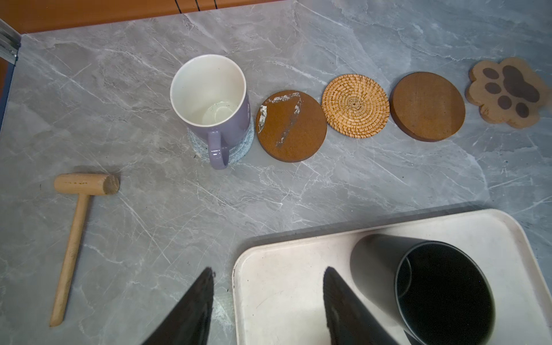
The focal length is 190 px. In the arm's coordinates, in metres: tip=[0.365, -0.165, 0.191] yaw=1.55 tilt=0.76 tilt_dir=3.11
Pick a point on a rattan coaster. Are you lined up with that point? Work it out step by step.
Rattan coaster: at (355, 106)
Spot straight below the gripper: (269, 248)
Gap right in the image ≈ 0.139 m
Gap up in the image ≈ 0.198 m
Image right, in the arm's axes = (cos(yaw), sin(yaw)) = (cos(1.55), sin(1.55)) = (0.021, 1.000)
Image up, in the arm's axes = (-sin(yaw), cos(yaw)) = (-1.000, 0.021)
Move = gap right · image right + gap up · image up = 0.139 · (0.021, 1.000) + 0.198 · (-1.000, 0.021) = (-0.195, 0.143) m
New position = tip + move = (0.365, -0.165) + (-0.195, 0.143) = (0.170, -0.022) m
Distance to move = √((-0.195)² + 0.143²) = 0.242 m
Lined up (within 0.02 m)? 0.242 ≥ 0.02, so no
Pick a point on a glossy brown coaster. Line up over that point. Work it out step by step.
Glossy brown coaster: at (291, 127)
Spot straight below the gripper: (269, 248)
Gap right in the image ≈ 0.035 m
Gap up in the image ≈ 0.163 m
Image right, in the arm's axes = (cos(yaw), sin(yaw)) = (cos(1.55), sin(1.55)) = (0.021, 1.000)
Image up, in the arm's axes = (-sin(yaw), cos(yaw)) = (-1.000, 0.021)
Move = gap right · image right + gap up · image up = 0.035 · (0.021, 1.000) + 0.163 · (-1.000, 0.021) = (-0.162, 0.038) m
New position = tip + move = (0.365, -0.165) + (-0.162, 0.038) = (0.203, -0.127) m
Distance to move = √((-0.162)² + 0.038²) = 0.166 m
Lined up before the move (within 0.02 m)? 0.166 ≥ 0.02, so no
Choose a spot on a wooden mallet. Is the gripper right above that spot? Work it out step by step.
Wooden mallet: at (75, 233)
Spot straight below the gripper: (269, 248)
Gap right in the image ≈ -0.259 m
Gap up in the image ≈ 0.021 m
Image right, in the arm's axes = (cos(yaw), sin(yaw)) = (cos(1.55), sin(1.55)) = (0.021, 1.000)
Image up, in the arm's axes = (-sin(yaw), cos(yaw)) = (-1.000, 0.021)
Move = gap right · image right + gap up · image up = -0.259 · (0.021, 1.000) + 0.021 · (-1.000, 0.021) = (-0.026, -0.259) m
New position = tip + move = (0.365, -0.165) + (-0.026, -0.259) = (0.339, -0.424) m
Distance to move = √((-0.026)² + (-0.259)²) = 0.260 m
Lined up (within 0.02 m)? 0.260 ≥ 0.02, so no
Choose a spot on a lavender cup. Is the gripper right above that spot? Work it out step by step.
Lavender cup: at (209, 99)
Spot straight below the gripper: (269, 248)
Gap right in the image ≈ -0.087 m
Gap up in the image ≈ 0.197 m
Image right, in the arm's axes = (cos(yaw), sin(yaw)) = (cos(1.55), sin(1.55)) = (0.021, 1.000)
Image up, in the arm's axes = (-sin(yaw), cos(yaw)) = (-1.000, 0.021)
Move = gap right · image right + gap up · image up = -0.087 · (0.021, 1.000) + 0.197 · (-1.000, 0.021) = (-0.199, -0.083) m
New position = tip + move = (0.365, -0.165) + (-0.199, -0.083) = (0.166, -0.248) m
Distance to move = √((-0.199)² + (-0.083)²) = 0.216 m
Lined up (within 0.02 m)? 0.216 ≥ 0.02, so no
